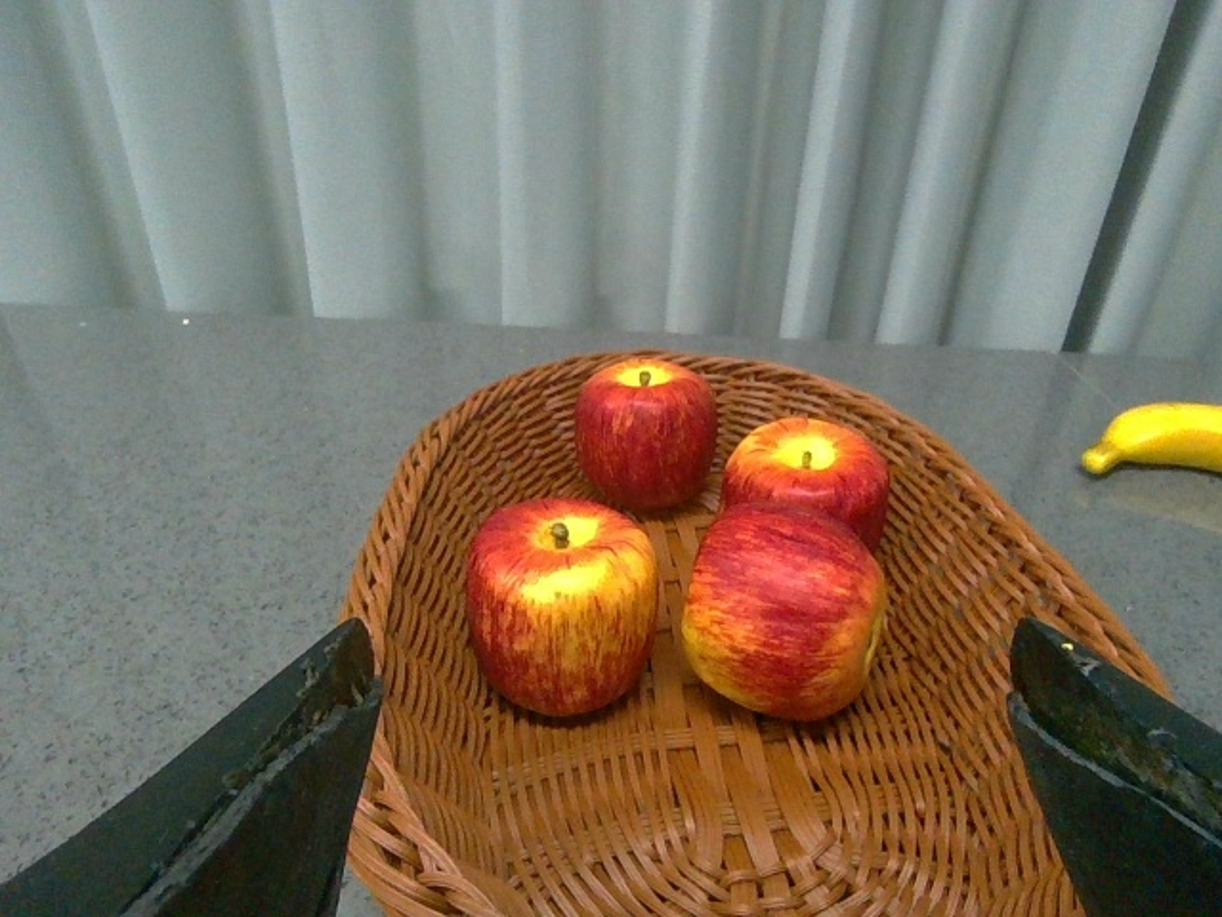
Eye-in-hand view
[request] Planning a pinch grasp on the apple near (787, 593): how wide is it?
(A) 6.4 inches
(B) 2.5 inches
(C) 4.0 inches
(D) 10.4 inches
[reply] B
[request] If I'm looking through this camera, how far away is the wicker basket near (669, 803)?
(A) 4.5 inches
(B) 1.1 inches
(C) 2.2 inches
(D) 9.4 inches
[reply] D
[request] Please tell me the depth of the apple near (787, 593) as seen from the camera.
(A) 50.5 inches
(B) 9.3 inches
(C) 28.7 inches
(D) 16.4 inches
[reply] B
